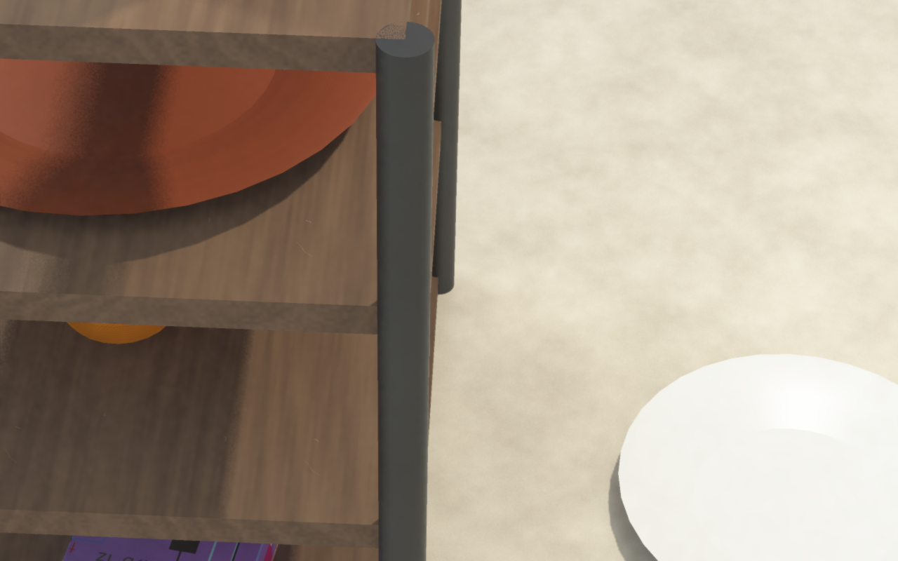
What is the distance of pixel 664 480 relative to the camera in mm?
1404

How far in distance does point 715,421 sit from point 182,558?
44.0 centimetres

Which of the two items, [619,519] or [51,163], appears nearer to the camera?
[51,163]

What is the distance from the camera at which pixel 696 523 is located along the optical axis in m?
1.387

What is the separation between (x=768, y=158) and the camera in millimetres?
1650

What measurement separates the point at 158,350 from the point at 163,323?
6.36 inches

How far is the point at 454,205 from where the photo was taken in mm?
1491

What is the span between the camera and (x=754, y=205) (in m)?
1.612

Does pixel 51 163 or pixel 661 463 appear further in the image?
pixel 661 463

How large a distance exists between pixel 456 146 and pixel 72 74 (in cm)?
47.2

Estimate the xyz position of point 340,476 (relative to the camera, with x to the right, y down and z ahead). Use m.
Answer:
(-0.050, 0.090, 1.032)

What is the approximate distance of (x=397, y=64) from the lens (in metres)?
0.820

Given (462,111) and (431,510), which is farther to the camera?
(462,111)

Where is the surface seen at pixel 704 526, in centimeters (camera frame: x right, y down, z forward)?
(15.6, 15.1, 138.6)

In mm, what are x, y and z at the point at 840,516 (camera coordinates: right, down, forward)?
(241, 146, 1394)

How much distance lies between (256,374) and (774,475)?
457 mm

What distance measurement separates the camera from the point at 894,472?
1.419 metres

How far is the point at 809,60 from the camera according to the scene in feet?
5.697

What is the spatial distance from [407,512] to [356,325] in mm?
106

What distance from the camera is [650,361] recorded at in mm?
1495

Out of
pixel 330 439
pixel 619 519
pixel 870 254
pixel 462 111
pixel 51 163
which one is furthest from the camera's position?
pixel 462 111

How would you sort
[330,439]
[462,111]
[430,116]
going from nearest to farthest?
1. [430,116]
2. [330,439]
3. [462,111]

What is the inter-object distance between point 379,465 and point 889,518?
0.518m
